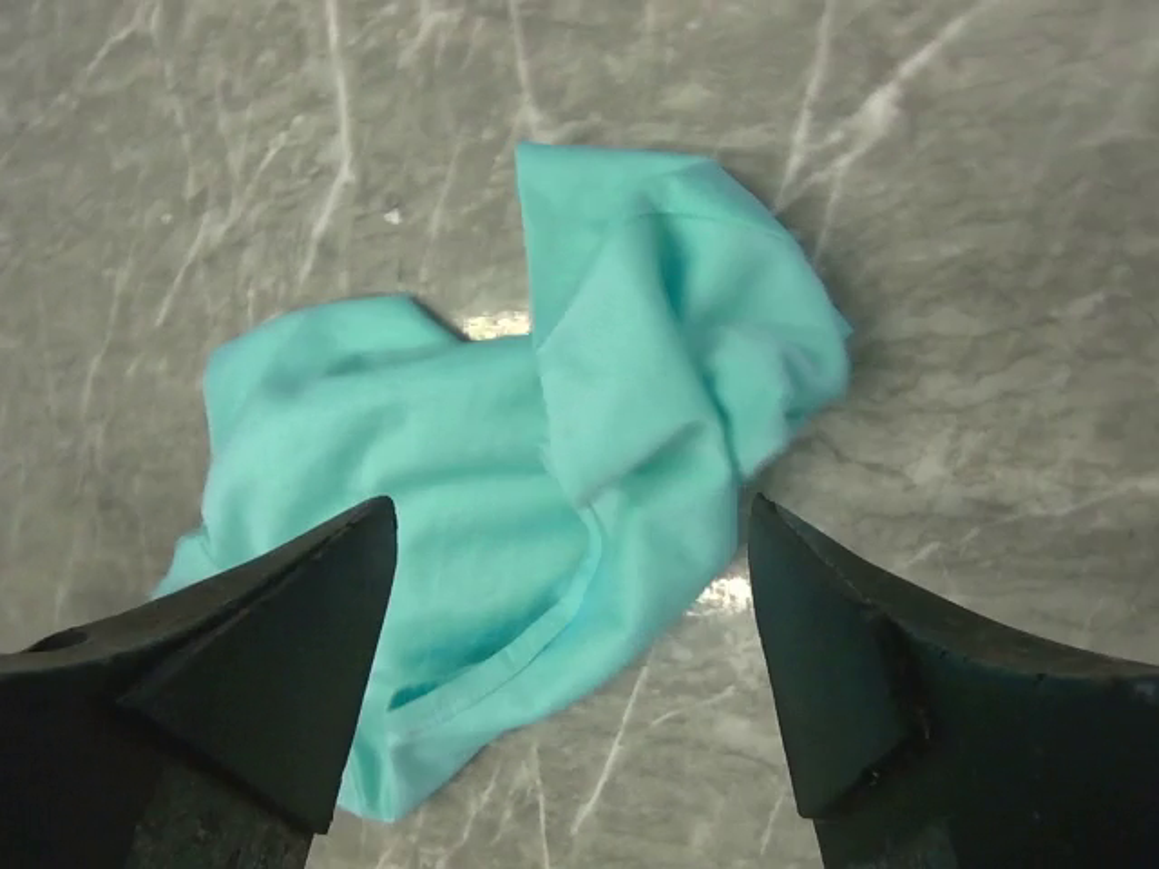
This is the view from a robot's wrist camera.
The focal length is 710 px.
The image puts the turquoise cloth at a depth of 31.6 centimetres.
